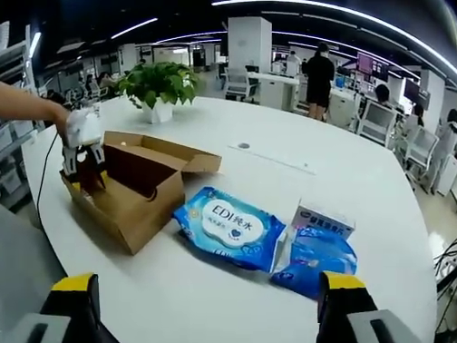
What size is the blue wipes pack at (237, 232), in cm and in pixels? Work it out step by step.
Actual size ≈ 17.3 cm
Endpoints: (182, 206), (275, 250)
Size in the image = √((275 - 182)² + (250 - 206)²) = 103 px
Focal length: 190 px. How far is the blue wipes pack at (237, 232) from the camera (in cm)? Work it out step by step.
Depth = focal length · actual size / size in the image = 190 · 17.3 / 103 = 31.9 cm
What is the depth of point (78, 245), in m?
0.318
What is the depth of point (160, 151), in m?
0.570
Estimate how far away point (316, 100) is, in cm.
217.5
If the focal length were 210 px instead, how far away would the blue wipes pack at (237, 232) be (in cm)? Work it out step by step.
Depth = focal length · actual size / size in the image = 210 · 17.3 / 103 = 35.3 cm
